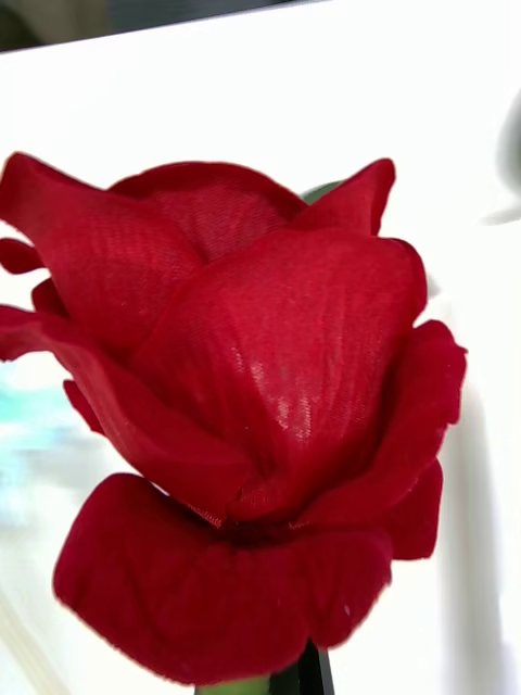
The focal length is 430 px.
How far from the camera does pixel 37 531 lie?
0.300 meters

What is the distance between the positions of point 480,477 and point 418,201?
181 millimetres

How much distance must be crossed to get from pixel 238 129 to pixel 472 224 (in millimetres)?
163

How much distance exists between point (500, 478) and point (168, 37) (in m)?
0.363

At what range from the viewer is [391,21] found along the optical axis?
0.270m

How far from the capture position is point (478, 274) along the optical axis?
26.8 cm

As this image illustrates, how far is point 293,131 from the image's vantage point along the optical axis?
0.277 m

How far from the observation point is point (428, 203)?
270 mm

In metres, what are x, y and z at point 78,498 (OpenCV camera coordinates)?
(-0.123, 0.105, 0.296)

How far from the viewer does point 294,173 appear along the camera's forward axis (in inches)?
10.93

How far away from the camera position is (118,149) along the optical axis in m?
0.288

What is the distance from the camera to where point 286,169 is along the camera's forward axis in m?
0.278

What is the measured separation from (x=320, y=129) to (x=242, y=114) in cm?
5.3

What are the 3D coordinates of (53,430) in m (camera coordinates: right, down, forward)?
(-0.141, 0.057, 0.297)

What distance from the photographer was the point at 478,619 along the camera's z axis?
0.897 feet

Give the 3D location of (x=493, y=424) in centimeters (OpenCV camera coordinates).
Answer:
(15.2, 4.8, 27.0)

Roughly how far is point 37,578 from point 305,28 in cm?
41.7

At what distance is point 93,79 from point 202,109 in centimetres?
7.9
